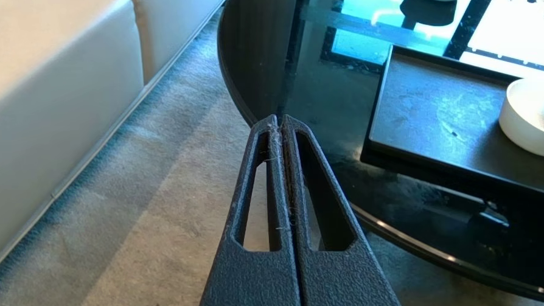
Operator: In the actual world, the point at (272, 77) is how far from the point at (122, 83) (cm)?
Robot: 45.5 cm
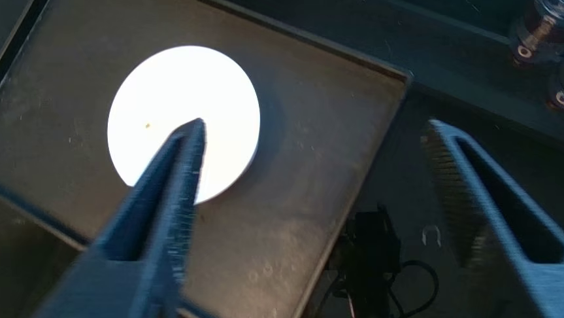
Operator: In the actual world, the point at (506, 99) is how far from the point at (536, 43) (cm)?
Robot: 5.3 cm
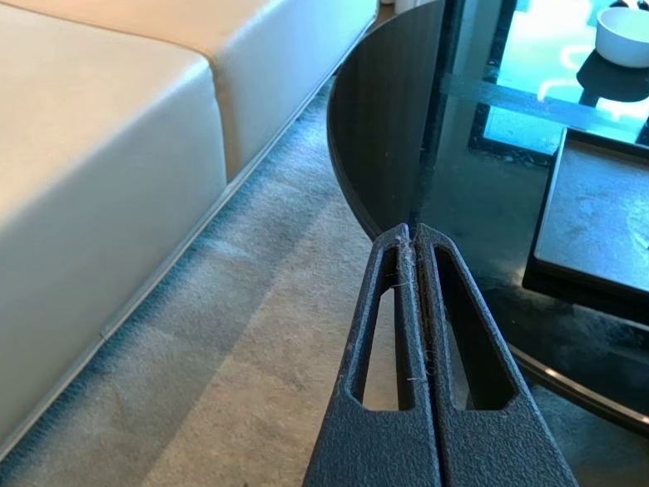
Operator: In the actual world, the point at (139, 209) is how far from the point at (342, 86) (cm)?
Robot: 33.5 cm
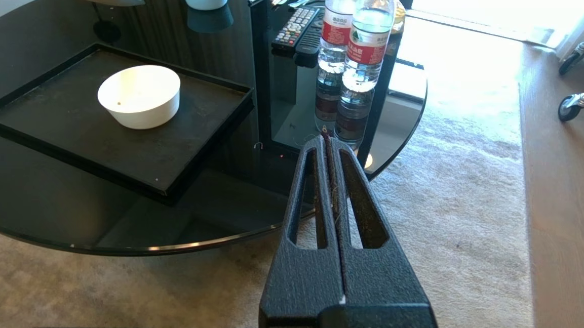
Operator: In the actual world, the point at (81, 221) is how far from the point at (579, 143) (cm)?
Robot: 149.7 cm
